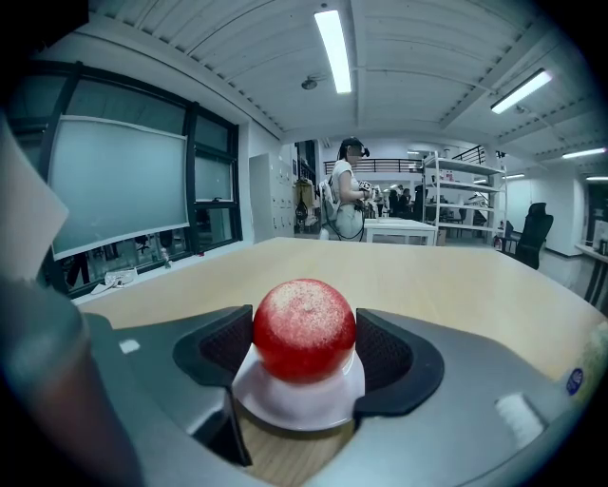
Can you tell how far pixel [328, 128] is from the camera, in m? Return JSON.
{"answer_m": 2.69}

Estimate how far from the lens pixel [391, 171] is. Give it in m. Return JSON.
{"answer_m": 5.12}

Tell me the distance from the camera to pixel [407, 211]. Give it in m. Return JSON.
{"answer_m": 3.18}

What's nearer the camera in this picture, pixel [304, 221] or pixel [218, 211]? Return JSON.
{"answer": "pixel [218, 211]"}

How far does the camera sit from pixel [393, 214], in m? Return JSON.
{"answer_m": 3.45}

What distance is pixel [273, 209] from the camera at, in m? Return JSON.
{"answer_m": 2.23}

